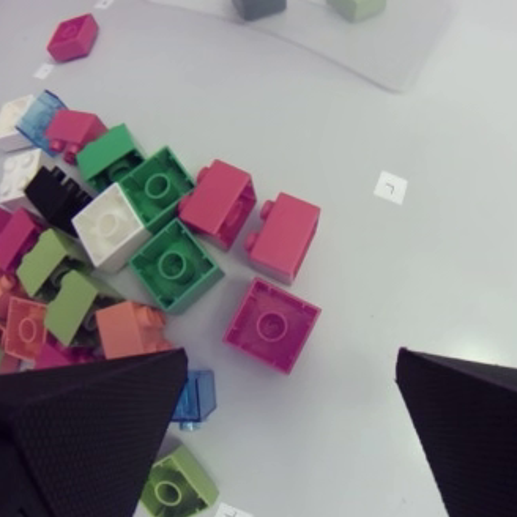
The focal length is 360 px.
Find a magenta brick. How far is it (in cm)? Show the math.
Location: (271, 325)
Edge pixels: (238, 309), (305, 342)
Span in pixels = sqrt((305 - 238)^2 + (342 - 309)^2) = 75 px
Actual span: about 3.1 cm
Distance from the camera = focal length * actual span / span in pixels = 360 * 3.1 / 75 = 14.9 cm
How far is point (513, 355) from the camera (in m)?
0.168
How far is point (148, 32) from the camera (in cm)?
21.0
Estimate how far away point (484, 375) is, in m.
0.064
